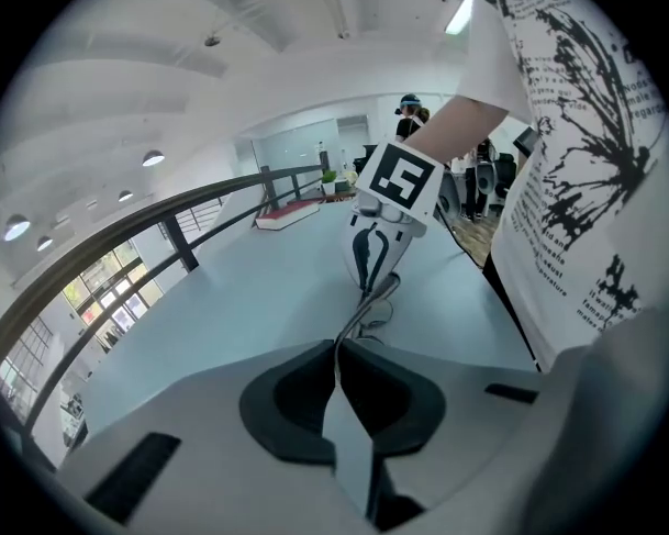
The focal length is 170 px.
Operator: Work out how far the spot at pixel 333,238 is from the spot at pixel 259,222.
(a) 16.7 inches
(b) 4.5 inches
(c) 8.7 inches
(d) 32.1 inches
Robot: (a) 16.7 inches
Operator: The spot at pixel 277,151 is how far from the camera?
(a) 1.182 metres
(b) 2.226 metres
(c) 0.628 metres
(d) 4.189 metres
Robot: (d) 4.189 metres
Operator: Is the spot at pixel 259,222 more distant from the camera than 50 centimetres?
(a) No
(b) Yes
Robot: (b) Yes
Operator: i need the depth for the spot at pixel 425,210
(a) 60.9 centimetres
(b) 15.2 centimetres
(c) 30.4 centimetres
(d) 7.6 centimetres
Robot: (b) 15.2 centimetres
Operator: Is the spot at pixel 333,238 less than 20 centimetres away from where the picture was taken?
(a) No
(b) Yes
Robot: (a) No
